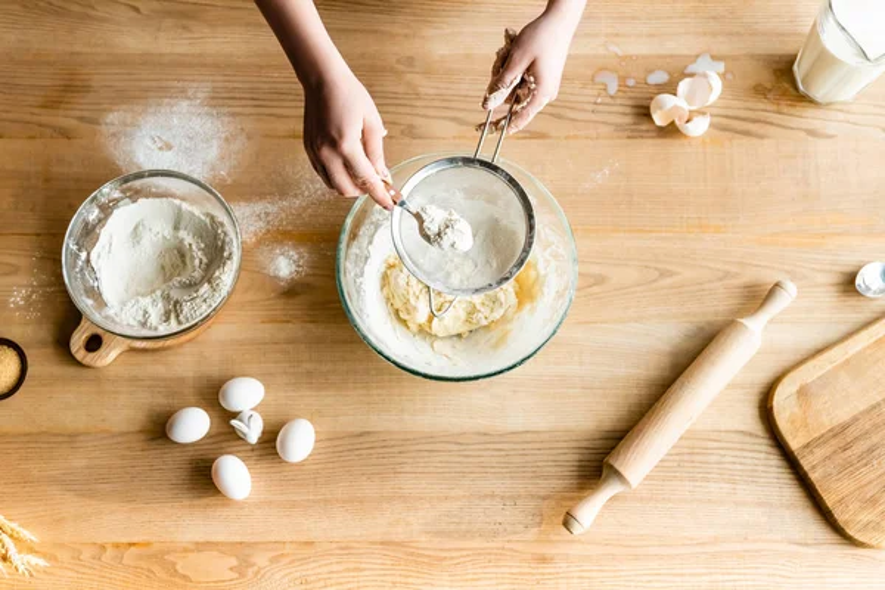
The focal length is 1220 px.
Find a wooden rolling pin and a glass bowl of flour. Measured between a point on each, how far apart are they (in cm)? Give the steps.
Wooden rolling pin: pixel (680, 407), depth ≈ 139.1 cm
Glass bowl of flour: pixel (469, 319), depth ≈ 140.8 cm
Offset in the image plane ≈ 26.1 cm
Depth offset = 140.8 - 139.1 = 1.7 cm
Straight-line distance = sqrt(offset in the image plane^2 + depth offset^2) = sqrt(26.1^2 + 1.7^2) = 26.2 cm
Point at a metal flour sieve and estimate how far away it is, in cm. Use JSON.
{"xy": [483, 214], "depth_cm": 139.6}
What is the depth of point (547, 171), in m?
1.47
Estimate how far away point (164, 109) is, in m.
1.49
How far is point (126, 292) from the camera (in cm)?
141.5
